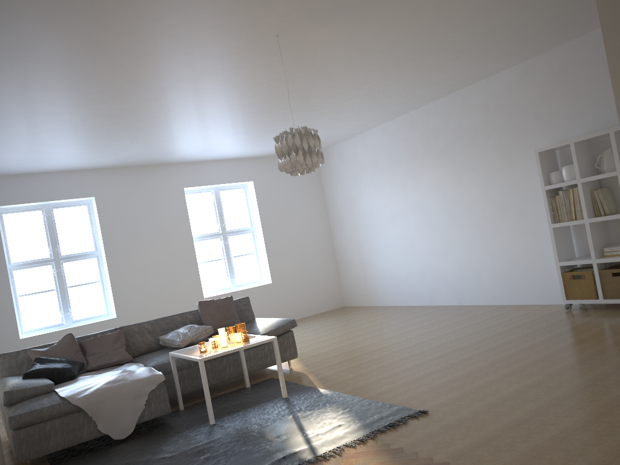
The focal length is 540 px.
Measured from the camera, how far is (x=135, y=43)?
3.72 metres

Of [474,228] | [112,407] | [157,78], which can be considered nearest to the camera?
[112,407]

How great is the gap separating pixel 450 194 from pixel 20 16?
550 centimetres

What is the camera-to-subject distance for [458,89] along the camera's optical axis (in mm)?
6835

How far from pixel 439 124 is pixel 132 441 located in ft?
17.7

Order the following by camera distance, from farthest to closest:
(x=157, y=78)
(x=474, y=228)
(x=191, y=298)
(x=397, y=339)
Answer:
(x=191, y=298)
(x=474, y=228)
(x=397, y=339)
(x=157, y=78)

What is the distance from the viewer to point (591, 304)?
5837mm

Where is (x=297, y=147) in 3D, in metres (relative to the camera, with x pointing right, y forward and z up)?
(-0.09, 3.96, 0.69)

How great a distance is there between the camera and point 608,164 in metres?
5.28

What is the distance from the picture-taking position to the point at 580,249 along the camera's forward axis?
5841mm

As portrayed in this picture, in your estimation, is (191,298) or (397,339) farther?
(191,298)

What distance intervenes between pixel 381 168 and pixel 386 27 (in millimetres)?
4059

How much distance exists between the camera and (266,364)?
520 centimetres

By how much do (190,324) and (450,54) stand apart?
12.5 ft

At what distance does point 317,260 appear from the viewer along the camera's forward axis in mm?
9391

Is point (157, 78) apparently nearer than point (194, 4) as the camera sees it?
No

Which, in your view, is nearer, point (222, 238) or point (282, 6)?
point (282, 6)

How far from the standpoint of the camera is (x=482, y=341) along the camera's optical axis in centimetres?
508

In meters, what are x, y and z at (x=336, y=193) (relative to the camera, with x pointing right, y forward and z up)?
(0.47, 9.30, 0.82)

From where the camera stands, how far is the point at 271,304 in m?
8.81

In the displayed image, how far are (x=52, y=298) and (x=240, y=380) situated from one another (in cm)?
349

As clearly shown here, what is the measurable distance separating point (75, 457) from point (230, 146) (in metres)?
4.85

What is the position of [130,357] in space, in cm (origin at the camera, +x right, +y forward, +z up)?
(-168, 501, -109)
